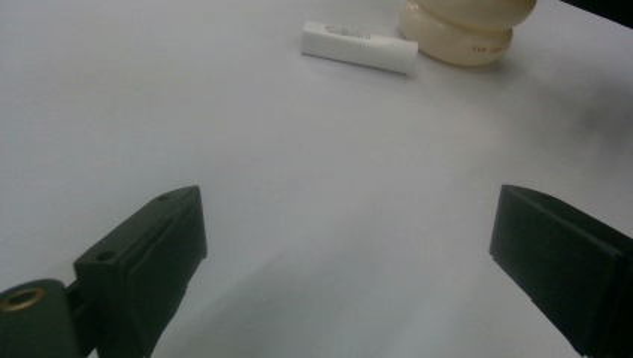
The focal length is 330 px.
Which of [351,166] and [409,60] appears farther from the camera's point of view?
[409,60]

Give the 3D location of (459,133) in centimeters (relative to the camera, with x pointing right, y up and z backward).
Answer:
(9.8, 3.2, -22.2)

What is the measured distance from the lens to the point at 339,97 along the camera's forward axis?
0.23 m

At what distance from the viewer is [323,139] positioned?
0.642ft

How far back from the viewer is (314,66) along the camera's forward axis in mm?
247

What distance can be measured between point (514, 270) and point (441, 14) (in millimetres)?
243

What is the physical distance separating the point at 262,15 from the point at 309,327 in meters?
0.26

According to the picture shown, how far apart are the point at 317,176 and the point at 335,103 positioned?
0.225 feet

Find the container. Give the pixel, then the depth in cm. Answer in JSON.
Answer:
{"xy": [468, 29], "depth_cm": 25.8}

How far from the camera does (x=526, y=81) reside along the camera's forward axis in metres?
0.29

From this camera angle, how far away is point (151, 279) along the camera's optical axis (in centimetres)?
6.5

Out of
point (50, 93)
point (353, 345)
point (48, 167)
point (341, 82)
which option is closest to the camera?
point (353, 345)

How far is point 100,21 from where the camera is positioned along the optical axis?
0.24m

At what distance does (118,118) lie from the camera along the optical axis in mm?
178

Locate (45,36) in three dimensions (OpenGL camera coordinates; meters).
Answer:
(-0.181, 0.095, -0.214)

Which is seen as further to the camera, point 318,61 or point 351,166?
point 318,61

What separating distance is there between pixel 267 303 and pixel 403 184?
99 mm

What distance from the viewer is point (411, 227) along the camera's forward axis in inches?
6.44

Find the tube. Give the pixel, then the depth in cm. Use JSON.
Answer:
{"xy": [359, 46], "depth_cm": 24.5}
